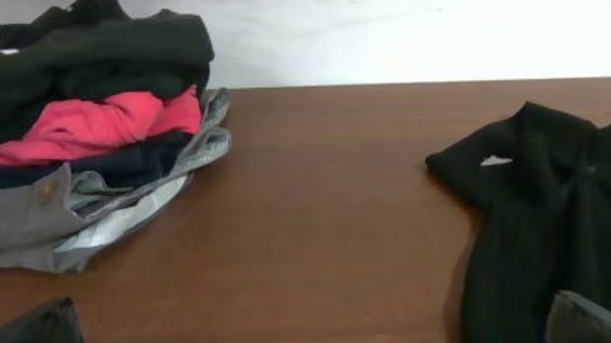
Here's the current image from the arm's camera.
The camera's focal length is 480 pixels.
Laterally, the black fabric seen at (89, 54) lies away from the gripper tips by 17.6 cm to the left.
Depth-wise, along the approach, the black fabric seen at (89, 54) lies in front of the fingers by 29.4 cm.
